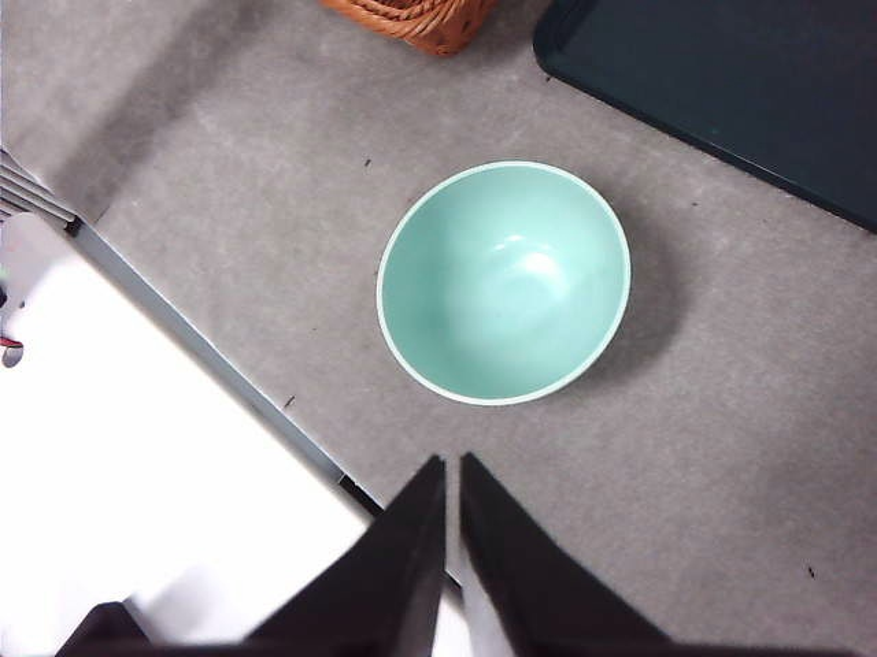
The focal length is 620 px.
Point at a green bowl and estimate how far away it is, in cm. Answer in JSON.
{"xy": [503, 284], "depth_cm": 34.0}
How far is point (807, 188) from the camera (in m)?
0.301
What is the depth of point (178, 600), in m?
0.349
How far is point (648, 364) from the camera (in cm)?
30.8
